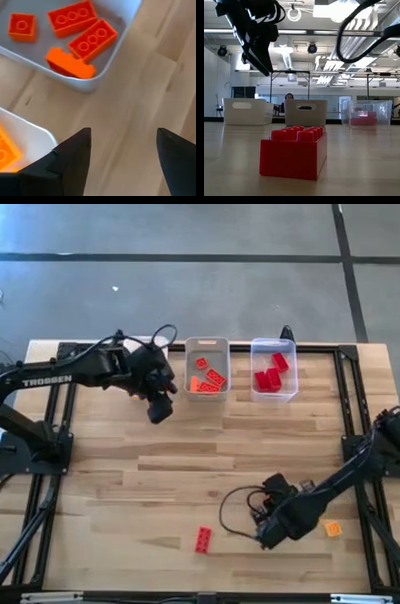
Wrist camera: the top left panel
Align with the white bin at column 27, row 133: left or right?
Should be left.
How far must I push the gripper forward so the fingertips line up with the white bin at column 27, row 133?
Approximately 12.0 cm.
